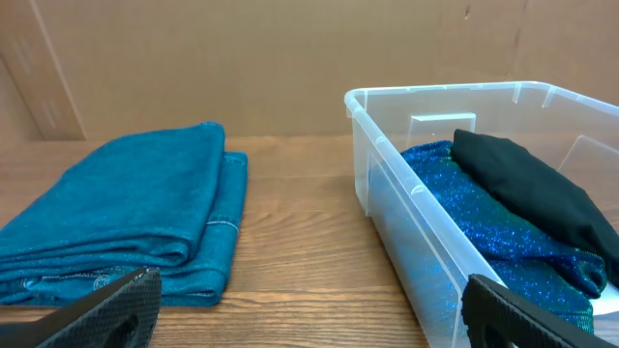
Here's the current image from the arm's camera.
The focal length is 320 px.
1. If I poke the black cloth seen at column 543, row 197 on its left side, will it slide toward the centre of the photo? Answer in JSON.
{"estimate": "no"}
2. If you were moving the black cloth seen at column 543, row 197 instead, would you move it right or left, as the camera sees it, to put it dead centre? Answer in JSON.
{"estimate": "left"}
